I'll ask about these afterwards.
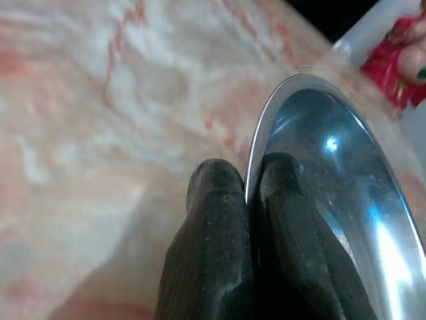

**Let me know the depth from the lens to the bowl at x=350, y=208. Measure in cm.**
20.1

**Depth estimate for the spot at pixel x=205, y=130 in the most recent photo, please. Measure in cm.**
27.1

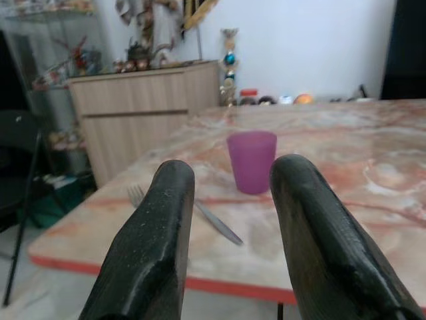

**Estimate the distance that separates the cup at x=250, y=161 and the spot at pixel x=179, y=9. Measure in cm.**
124.2

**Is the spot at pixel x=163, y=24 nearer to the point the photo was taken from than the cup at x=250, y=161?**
No.

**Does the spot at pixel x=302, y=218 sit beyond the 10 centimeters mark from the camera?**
No.

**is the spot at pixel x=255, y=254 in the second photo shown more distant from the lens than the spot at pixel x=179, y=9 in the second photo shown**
No.

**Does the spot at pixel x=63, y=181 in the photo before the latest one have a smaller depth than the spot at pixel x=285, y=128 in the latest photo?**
Yes.

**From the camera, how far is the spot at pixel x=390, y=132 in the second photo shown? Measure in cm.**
59.9

